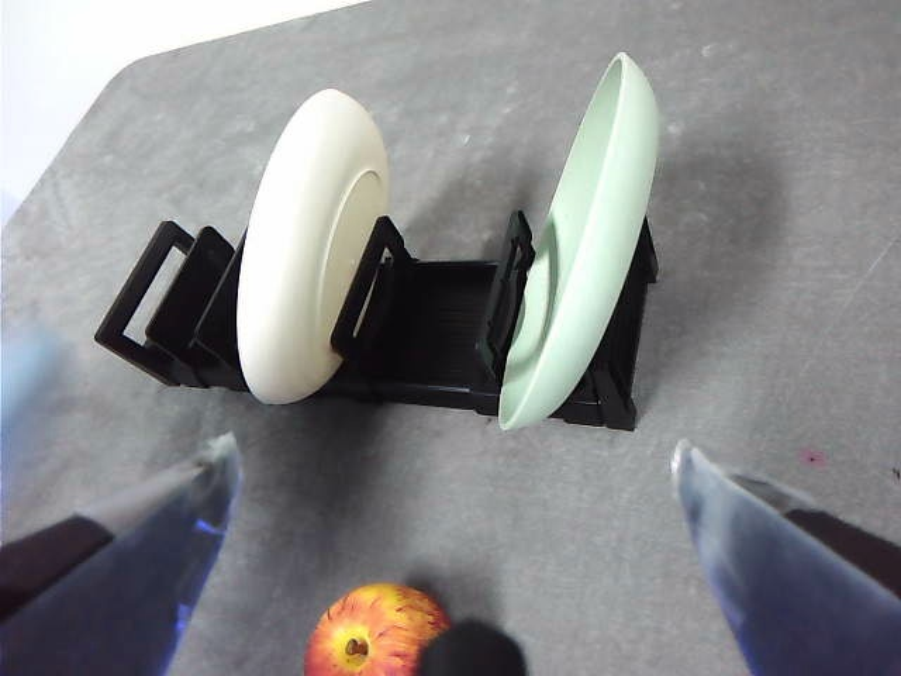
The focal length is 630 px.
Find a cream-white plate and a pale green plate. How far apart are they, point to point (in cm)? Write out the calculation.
Cream-white plate: pixel (311, 259), depth: about 33.0 cm
Pale green plate: pixel (591, 233), depth: about 24.7 cm
Gap across the image: about 12.9 cm
Depth gap = 33.0 - 24.7 = 8.3 cm
Straight-line distance = sqrt(gap across the image^2 + depth gap^2) = sqrt(12.9^2 + 8.3^2) = 15.3 cm
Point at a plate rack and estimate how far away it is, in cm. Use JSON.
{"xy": [424, 331], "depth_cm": 46.9}
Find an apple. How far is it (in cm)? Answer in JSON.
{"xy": [377, 628], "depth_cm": 30.2}
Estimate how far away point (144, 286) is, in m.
0.52
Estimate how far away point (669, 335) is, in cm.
39.5
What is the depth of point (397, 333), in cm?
47.4
